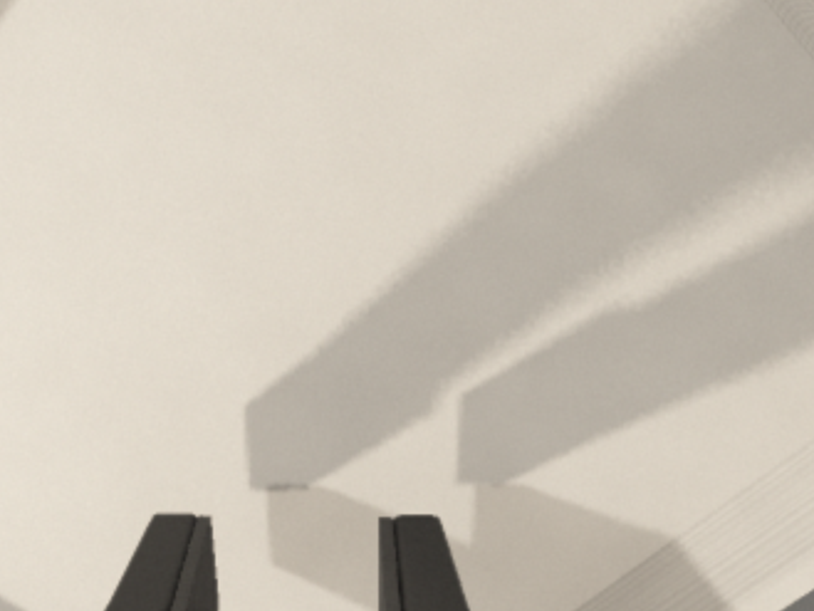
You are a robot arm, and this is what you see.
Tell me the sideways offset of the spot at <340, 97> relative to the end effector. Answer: Measured sideways from the fingers, the position of the spot at <340, 97> is 0.3 in right.
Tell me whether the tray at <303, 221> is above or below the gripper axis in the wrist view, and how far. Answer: According to the wrist camera, the tray sits relative to the claw's center line at 2.3 in up.
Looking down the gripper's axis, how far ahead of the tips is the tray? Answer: The along-axis distance from the fingertips to the tray works out to 0.7 in.
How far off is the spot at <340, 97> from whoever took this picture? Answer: The scene depth at the spot at <340, 97> is 4.6 in.
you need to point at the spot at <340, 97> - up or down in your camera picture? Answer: In the wrist camera image, pointing straight at the spot at <340, 97> requires the gripper to move up.
